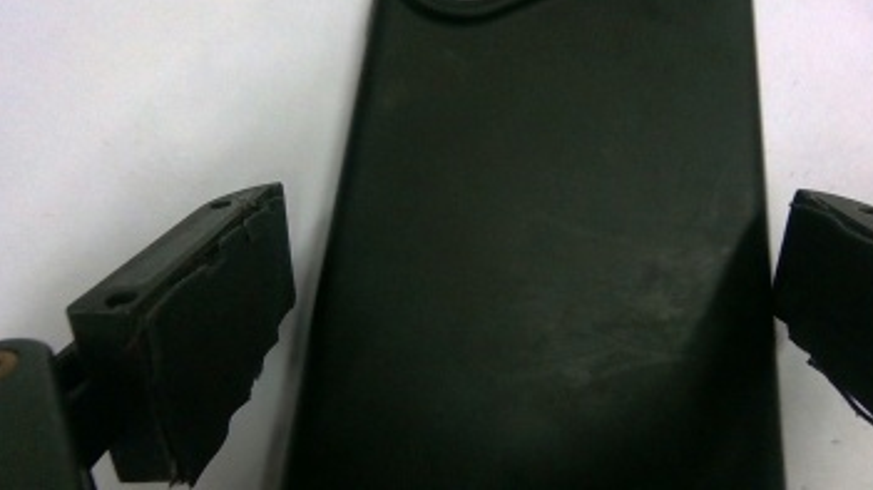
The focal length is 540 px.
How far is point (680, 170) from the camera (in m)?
0.092
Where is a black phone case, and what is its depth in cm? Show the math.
Location: (538, 356)
Edges: (341, 190), (762, 190)
Apparent size = 762 − 341 = 421 px
Real size ≈ 7.2 cm
Depth = focal length × real size / apparent size = 540 × 7.2 / 421 = 9.2 cm
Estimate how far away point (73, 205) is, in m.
0.102
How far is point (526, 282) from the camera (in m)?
0.088
